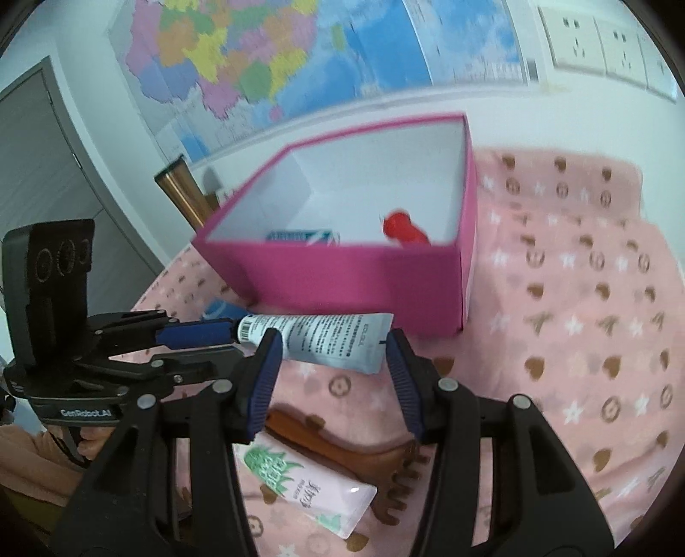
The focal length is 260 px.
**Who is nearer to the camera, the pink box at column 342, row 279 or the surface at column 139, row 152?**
the pink box at column 342, row 279

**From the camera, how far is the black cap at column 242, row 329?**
around 161 mm

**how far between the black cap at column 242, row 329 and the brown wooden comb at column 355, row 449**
around 120 mm

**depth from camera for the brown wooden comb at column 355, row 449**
around 162 mm

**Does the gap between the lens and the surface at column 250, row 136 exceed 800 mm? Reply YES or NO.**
NO

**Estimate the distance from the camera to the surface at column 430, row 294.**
around 164 mm

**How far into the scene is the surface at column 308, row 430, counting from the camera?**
around 177 mm

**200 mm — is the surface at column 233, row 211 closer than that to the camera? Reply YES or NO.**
NO

